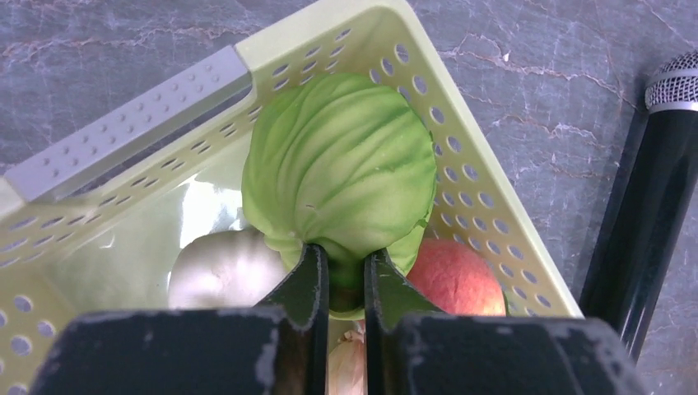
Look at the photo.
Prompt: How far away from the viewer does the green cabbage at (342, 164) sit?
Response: About 116 millimeters.

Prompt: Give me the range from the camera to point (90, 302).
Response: Looks like 182 millimeters.

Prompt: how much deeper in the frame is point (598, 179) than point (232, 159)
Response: 69 millimeters behind.

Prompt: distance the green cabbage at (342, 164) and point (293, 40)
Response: 48 millimeters

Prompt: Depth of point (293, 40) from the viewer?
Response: It's 124 millimeters away.

